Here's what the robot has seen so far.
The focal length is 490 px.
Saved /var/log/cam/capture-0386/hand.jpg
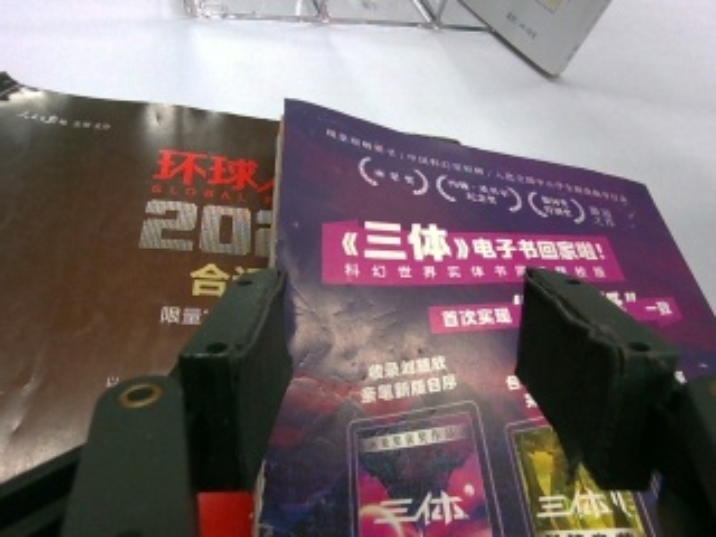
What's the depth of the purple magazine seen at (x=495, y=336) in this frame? Approx. 6.5 in.
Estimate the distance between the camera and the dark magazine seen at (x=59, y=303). Approx. 6.0 in.
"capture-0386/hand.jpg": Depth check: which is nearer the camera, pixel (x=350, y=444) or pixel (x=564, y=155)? Pixel (x=350, y=444).
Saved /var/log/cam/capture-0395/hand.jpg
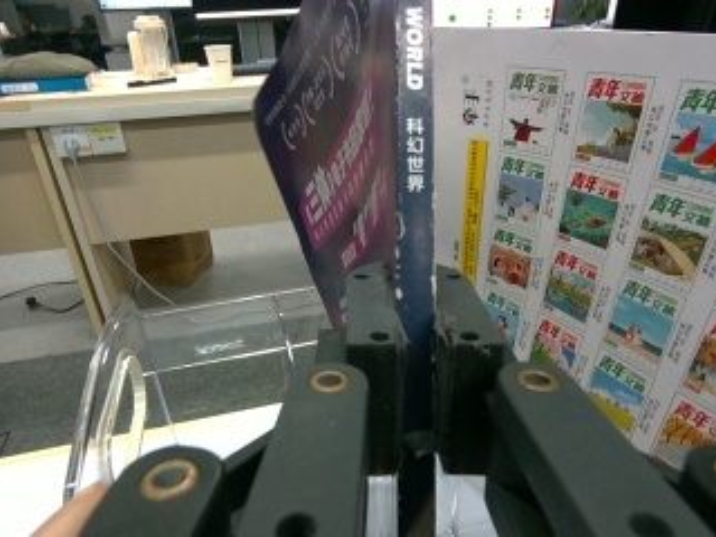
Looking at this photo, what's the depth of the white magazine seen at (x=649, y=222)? Approx. 7.0 in.
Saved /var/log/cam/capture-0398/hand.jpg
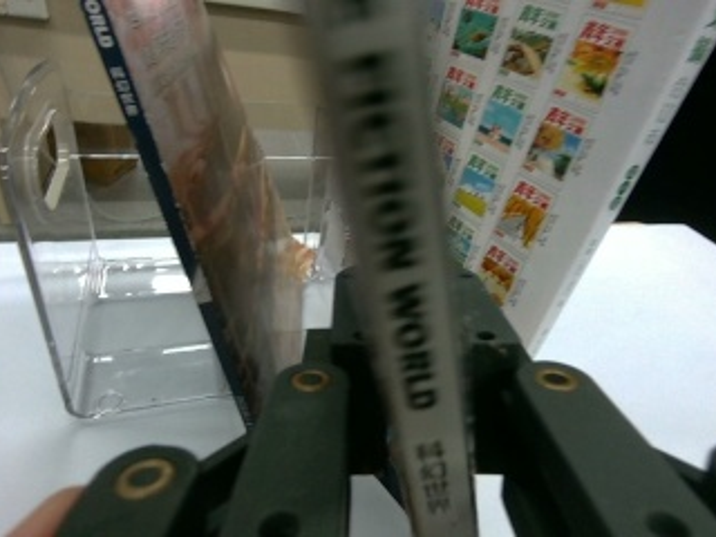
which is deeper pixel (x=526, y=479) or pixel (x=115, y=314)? Pixel (x=115, y=314).
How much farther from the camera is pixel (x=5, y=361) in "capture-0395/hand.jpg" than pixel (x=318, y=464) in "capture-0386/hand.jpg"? 52.7 in.
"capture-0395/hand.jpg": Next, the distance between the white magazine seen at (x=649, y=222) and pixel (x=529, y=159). Approx. 2.2 in.
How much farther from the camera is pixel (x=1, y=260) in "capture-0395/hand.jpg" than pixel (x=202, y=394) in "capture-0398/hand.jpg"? 69.6 in.
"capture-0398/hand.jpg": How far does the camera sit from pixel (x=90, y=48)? Approx. 49.6 in.
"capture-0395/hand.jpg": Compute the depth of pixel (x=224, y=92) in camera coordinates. Approx. 51.3 in.
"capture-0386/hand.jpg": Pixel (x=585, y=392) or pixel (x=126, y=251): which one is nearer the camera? Pixel (x=585, y=392).
